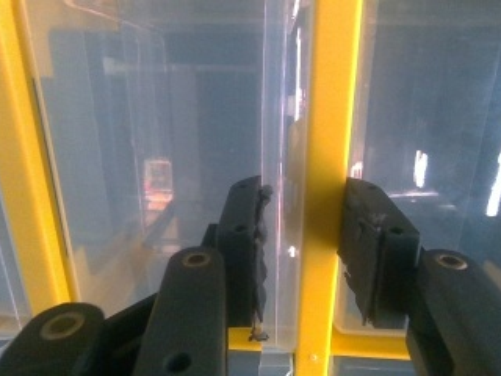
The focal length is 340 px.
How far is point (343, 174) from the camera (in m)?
0.10
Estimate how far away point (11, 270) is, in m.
0.11
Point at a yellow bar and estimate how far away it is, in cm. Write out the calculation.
Position in the image: (324, 157)
Edge pixels: (306, 186), (343, 188)
Span in pixels = √((343 - 306)² + (188 - 186)²) = 37 px
Physical span ≈ 1.0 cm
Depth = focal length × physical span / span in pixels = 340 × 1.0 / 37 = 9.2 cm
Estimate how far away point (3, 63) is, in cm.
9.3
